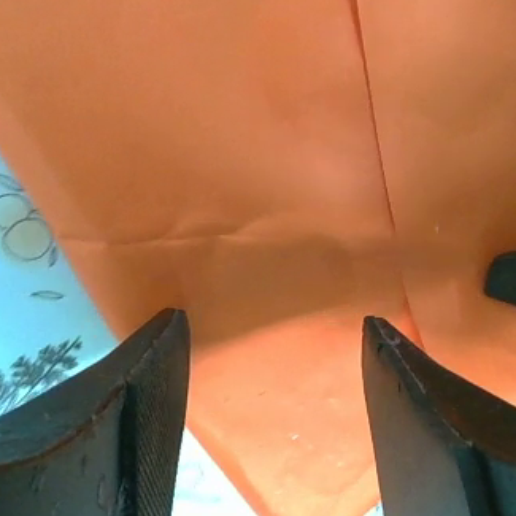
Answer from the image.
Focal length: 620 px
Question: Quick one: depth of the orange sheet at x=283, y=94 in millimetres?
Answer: 144 millimetres.

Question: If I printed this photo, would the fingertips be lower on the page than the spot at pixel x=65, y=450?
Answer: No.

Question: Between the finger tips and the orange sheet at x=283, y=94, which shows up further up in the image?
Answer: The orange sheet at x=283, y=94.

